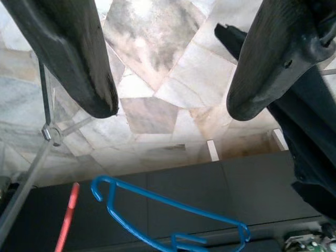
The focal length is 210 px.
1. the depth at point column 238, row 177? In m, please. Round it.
Somewhere near 0.88 m.
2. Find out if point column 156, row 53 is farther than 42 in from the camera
No
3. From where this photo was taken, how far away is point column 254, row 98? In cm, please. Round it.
It's 8 cm away.
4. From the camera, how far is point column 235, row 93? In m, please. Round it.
I'd estimate 0.09 m.
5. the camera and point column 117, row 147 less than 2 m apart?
Yes
